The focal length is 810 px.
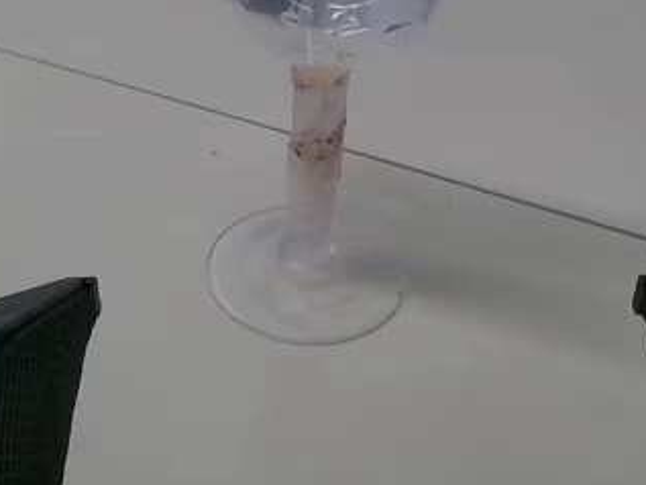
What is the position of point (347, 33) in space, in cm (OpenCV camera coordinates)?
(0.6, -5.4, 20.9)

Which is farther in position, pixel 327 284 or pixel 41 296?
pixel 327 284

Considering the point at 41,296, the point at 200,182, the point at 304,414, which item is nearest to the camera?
the point at 41,296

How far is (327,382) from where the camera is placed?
0.242 metres

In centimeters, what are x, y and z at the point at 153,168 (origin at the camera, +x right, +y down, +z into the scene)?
(-6.7, -2.9, 31.8)

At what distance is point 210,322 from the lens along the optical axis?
0.843 ft

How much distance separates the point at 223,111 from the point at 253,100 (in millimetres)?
17

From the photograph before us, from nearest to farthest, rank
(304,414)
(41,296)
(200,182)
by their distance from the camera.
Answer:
(41,296) → (304,414) → (200,182)

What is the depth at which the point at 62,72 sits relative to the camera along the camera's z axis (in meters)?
0.373

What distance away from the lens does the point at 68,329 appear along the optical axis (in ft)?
0.293

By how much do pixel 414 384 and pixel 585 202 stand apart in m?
0.122

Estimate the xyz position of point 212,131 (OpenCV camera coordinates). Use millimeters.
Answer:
(-47, -47, 340)

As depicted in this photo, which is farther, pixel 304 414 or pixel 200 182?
pixel 200 182

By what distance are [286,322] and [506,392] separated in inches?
2.78

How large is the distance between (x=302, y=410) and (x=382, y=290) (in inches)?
2.25

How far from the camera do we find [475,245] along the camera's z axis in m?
0.293

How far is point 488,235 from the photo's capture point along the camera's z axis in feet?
0.977

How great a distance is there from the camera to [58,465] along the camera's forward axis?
0.086m

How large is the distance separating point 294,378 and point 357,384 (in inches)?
0.75

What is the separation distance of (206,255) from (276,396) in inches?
2.58

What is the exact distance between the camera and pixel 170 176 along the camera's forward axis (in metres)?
0.314

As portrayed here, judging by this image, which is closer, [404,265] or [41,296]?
[41,296]

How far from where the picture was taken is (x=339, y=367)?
9.69 inches
